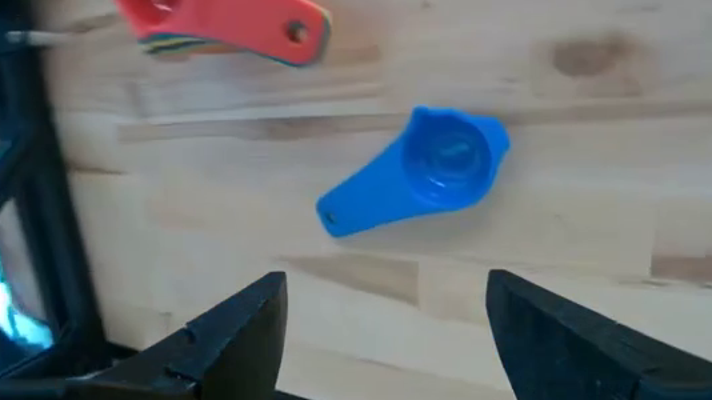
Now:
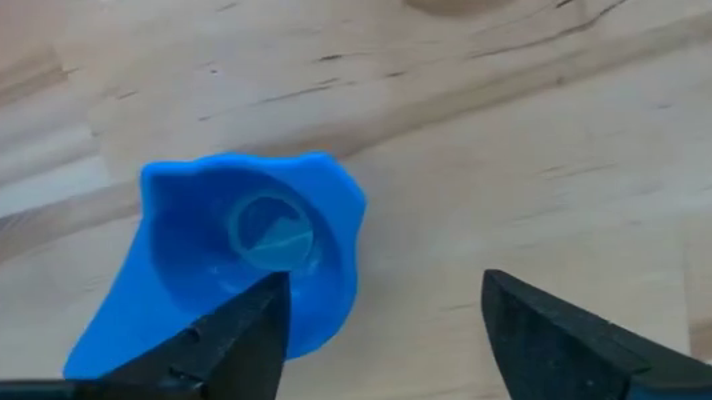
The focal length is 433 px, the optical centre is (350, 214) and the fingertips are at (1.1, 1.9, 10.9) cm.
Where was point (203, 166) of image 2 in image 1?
[443, 112]
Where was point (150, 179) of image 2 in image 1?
[416, 113]
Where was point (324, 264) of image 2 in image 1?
[480, 171]
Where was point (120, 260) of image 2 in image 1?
[378, 151]
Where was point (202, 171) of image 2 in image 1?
[442, 115]
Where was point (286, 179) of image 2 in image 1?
[480, 128]
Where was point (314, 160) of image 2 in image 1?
[493, 123]
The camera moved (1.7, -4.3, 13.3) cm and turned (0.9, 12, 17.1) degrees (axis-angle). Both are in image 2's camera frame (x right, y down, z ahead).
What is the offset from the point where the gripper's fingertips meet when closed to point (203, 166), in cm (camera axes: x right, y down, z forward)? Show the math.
In image 1: (443, 112)
Lens distortion: small
With the camera's turn undone = (443, 112) rotated by (-0.9, -12, -17.1) degrees = (320, 111)
Parallax in x = 320 - 203 = 117 px
Pixels from centre = 320 - 350 = -30 px
Depth = (focal length × move right - pixels from centre × move ahead) / parallax = (433 × 1.7 - (-30) × 13.3) / 117 = (736.1 - (-399)) / 117 = 1135.1 / 117 = 9.7 cm
Right of the camera = (x - centre x) × depth / focal length = (203 - 350) × 9.7 / 433 = -3.3 cm
Down from the camera = (y - centre y) × depth / focal length = (166 - 214) × 9.7 / 433 = -1.1 cm
Offset = (right, down, depth) - fingertips = (-3.3, -1.1, 9.7) - (1.1, 1.9, 10.9) = (-4.4, -3.0, -1.2) cm
If I closed now, would that point be between the fingertips? no
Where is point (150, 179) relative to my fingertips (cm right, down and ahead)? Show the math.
In image 1: (416, 113)
Lens distortion: small
With the camera's turn undone = (416, 113) rotated by (-0.9, -12, -17.1) degrees = (295, 119)
Parallax in x = 295 - 150 = 145 px
Pixels from centre = 295 - 350 = -55 px
Depth = (focal length × move right - pixels from centre × move ahead) / parallax = (433 × 1.7 - (-55) × 13.3) / 145 = (736.1 - (-731.5)) / 145 = 1467.6 / 145 = 10.1 cm
Right of the camera = (x - centre x) × depth / focal length = (150 - 350) × 10.1 / 433 = -4.7 cm
Down from the camera = (y - centre y) × depth / focal length = (179 - 214) × 10.1 / 433 = -0.8 cm
Offset = (right, down, depth) - fingertips = (-4.7, -0.8, 10.1) - (1.1, 1.9, 10.9) = (-5.8, -2.7, -0.8) cm
If I closed now, would that point be between the fingertips? no
